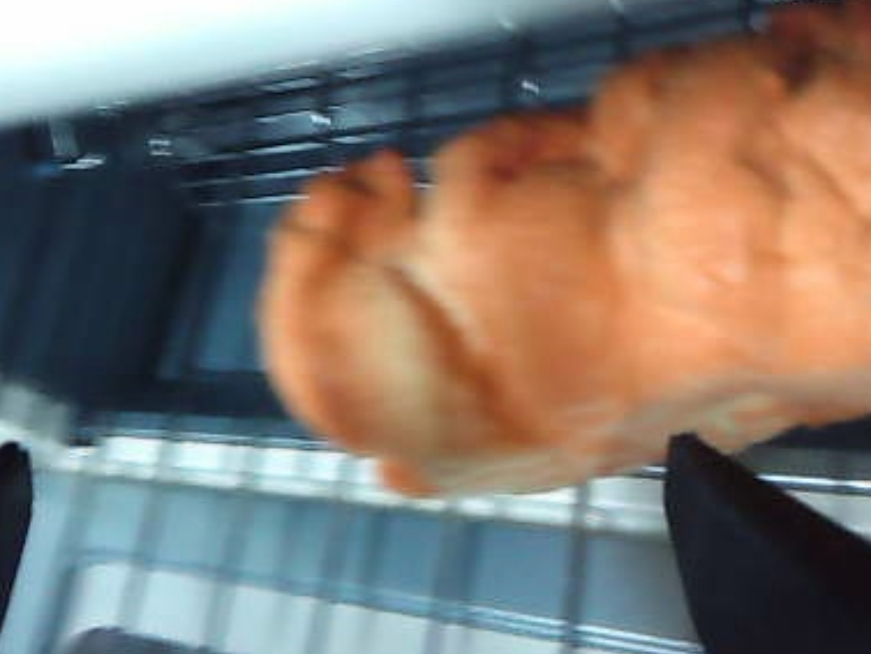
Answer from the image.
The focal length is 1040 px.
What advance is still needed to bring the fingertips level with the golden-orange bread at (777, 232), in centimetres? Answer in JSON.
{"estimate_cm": 1.3}

